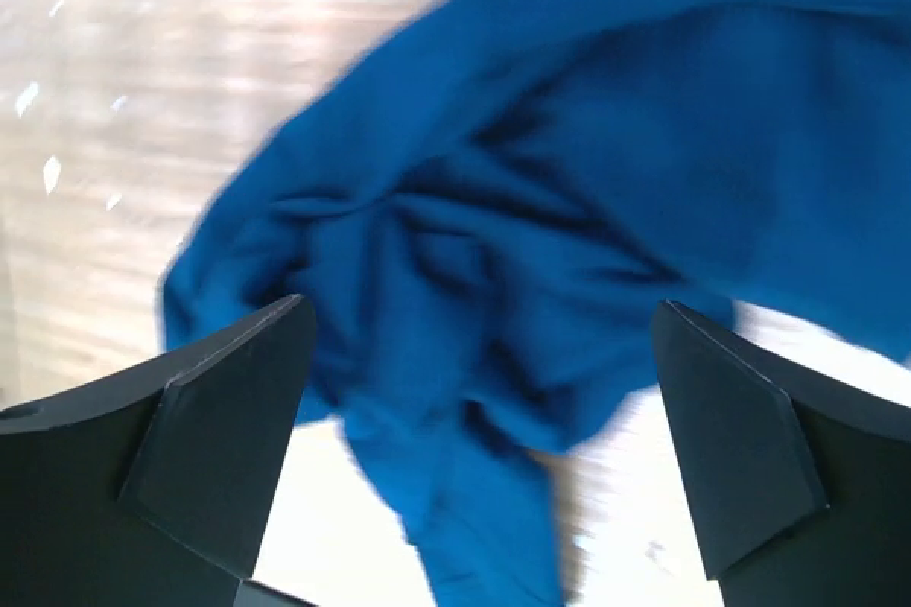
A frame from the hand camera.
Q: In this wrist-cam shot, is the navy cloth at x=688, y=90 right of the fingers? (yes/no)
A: yes
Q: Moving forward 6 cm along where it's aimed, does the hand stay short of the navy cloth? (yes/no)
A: yes
